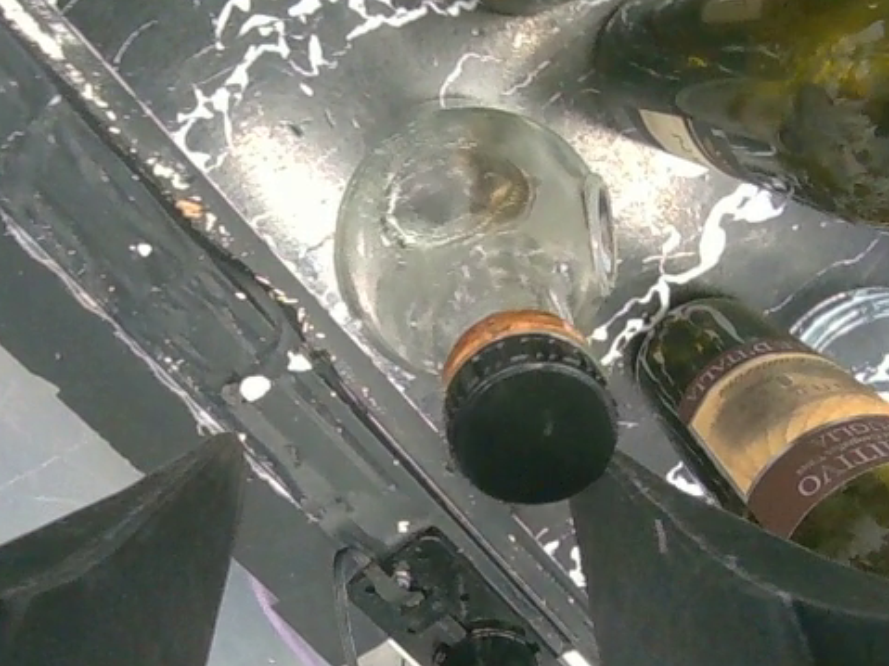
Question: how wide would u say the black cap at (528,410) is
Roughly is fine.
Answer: 3 cm.

